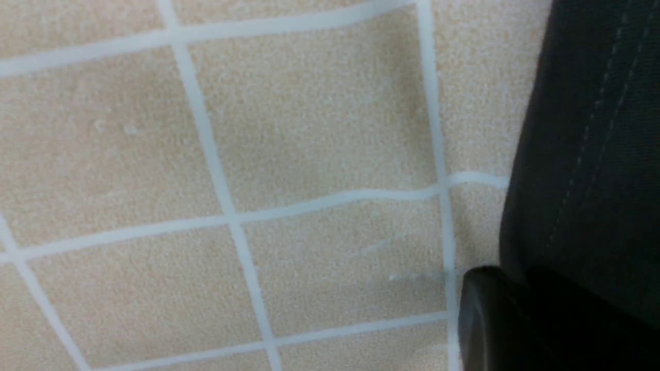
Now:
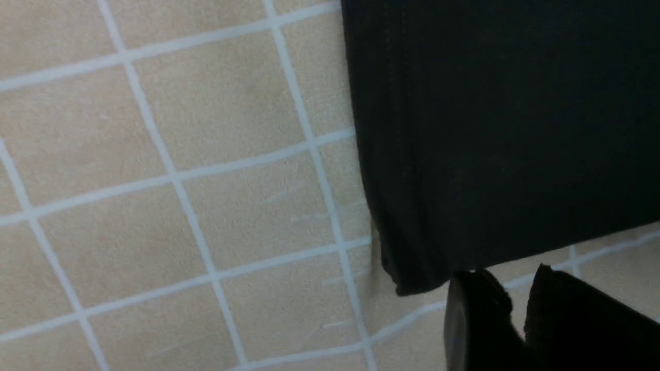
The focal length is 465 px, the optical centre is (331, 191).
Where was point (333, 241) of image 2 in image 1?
[442, 309]
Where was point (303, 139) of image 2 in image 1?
[433, 181]
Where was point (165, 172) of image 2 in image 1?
[219, 211]
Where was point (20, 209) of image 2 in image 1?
[3, 249]
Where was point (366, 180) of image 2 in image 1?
[508, 240]
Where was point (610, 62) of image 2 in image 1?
out of view
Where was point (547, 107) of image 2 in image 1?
out of view
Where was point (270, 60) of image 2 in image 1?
[407, 56]
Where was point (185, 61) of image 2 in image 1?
[269, 48]
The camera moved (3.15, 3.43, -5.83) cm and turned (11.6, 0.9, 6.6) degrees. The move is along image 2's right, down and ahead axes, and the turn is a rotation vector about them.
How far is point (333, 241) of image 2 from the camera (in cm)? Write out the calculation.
Same point in image 1: (442, 309)
Lens distortion: small
Without the rotation = (442, 309) rotated by (-11.6, -0.9, -6.6) degrees = (462, 401)
Shift in y = 401 - 241 = 160 px
Pixels from centre = 401 - 191 = 210 px
Depth = (focal length × move down - pixels from centre × move ahead) / shift = (465 × 3.43 - 210 × (-5.83)) / 160 = (1594.95 - (-1224.3)) / 160 = 2819.25 / 160 = 17.6 cm
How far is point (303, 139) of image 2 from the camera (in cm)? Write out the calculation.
Same point in image 1: (433, 181)
Lens distortion: small
Without the rotation = (433, 181) rotated by (-11.6, -0.9, -6.6) degrees = (430, 264)
Shift in x = 430 - 303 = 127 px
Pixels from centre = 430 - 331 = 99 px
Depth = (focal length × move right - pixels from centre × move ahead) / shift = (465 × 3.15 - 99 × (-5.83)) / 127 = (1464.75 - (-577.17)) / 127 = 2041.92 / 127 = 16.1 cm
